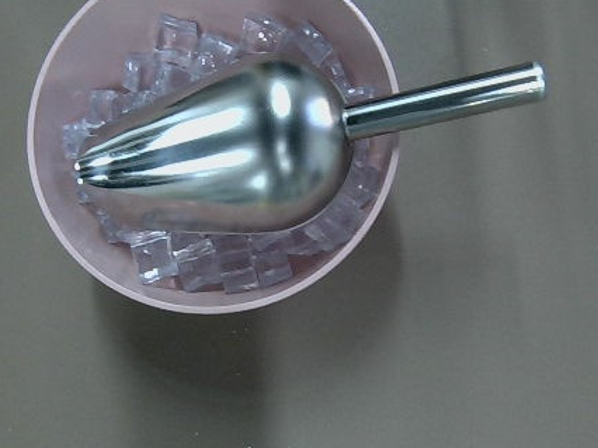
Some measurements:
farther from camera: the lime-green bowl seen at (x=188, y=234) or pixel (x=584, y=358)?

not found

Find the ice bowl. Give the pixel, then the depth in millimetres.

(x=212, y=302), 337 mm

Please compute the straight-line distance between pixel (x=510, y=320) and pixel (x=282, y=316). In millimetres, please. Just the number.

142

